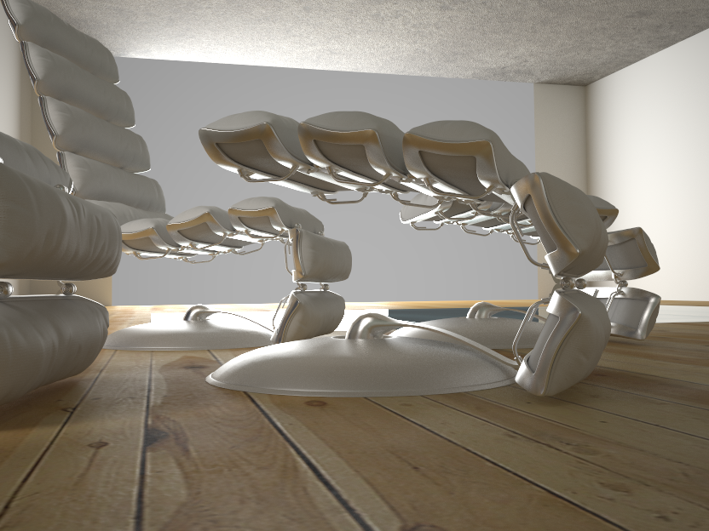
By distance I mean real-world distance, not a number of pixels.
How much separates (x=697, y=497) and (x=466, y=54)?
24.0ft

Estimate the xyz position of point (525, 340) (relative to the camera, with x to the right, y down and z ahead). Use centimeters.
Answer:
(43, 19, 189)

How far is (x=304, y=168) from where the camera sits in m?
1.23

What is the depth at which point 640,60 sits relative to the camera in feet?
25.3

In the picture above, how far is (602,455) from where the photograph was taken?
2.25ft

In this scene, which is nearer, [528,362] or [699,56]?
[528,362]

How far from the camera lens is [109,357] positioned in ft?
5.63

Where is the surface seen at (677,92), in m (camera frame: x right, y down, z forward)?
(3.07, -1.65, 7.18)

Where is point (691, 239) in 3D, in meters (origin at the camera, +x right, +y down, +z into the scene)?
(3.12, -0.24, 7.02)

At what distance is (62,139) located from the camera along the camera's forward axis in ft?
6.53

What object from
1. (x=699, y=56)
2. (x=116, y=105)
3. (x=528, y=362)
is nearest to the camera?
(x=528, y=362)

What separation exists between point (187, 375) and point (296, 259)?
0.56 meters

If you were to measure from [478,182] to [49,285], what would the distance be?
677 cm

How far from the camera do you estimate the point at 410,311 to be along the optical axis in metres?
4.85

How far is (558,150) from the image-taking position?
8596 mm

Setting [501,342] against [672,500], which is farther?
[501,342]

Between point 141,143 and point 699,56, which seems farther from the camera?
point 699,56

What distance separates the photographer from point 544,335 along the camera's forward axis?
99cm

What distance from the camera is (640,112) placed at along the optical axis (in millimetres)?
7733

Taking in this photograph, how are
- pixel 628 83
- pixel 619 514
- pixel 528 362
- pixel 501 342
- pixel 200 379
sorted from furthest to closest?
pixel 628 83 > pixel 501 342 > pixel 200 379 > pixel 528 362 > pixel 619 514

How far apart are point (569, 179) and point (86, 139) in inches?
288

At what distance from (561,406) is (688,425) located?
0.17m

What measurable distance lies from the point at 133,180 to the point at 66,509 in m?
1.82
